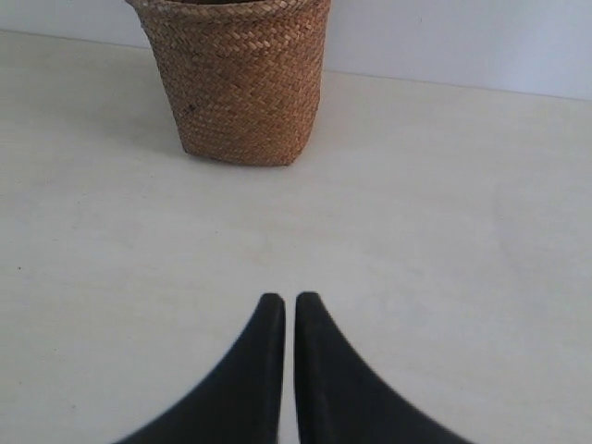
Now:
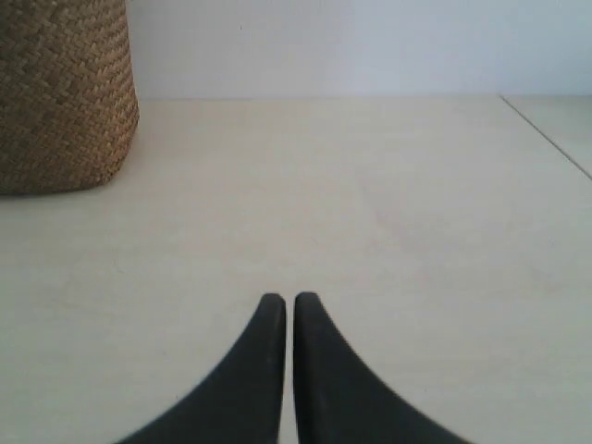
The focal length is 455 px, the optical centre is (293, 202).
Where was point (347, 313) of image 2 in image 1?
[454, 324]
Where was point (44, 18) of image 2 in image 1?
[271, 60]
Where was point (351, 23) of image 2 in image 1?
[533, 28]
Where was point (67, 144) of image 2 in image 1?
[269, 140]
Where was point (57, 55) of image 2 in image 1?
[274, 83]
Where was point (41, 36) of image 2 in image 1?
[266, 72]
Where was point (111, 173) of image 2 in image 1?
[294, 158]
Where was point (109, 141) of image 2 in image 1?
[297, 137]
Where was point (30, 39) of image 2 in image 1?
[259, 75]
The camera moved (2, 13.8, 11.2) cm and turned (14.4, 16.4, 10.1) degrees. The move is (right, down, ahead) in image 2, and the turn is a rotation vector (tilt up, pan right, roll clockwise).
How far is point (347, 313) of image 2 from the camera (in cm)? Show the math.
Same point in image 1: (454, 324)
Lens distortion: small
Without the rotation = (454, 324) rotated by (-14.4, -16.4, -10.1) degrees = (355, 424)
Disparity in y = 424 - 313 = 111 px
Pixels from centre = 424 - 202 = 222 px
Depth = (focal length * move down - pixels from centre * move ahead) / disparity = (455 * 13.8 - 222 * 11.2) / 111 = (6279 - 2486.4) / 111 = 3792.6 / 111 = 34.2 cm
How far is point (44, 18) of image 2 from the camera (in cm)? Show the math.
Same point in image 1: (271, 60)
Lens distortion: small
Without the rotation = (271, 60) rotated by (-14.4, -16.4, -10.1) degrees = (123, 192)
Disparity in y = 192 - 18 = 174 px
Pixels from centre = 192 - 202 = -10 px
Depth = (focal length * move down - pixels from centre * move ahead) / disparity = (455 * 13.8 - (-10) * 11.2) / 174 = (6279 - (-112)) / 174 = 6391 / 174 = 36.7 cm
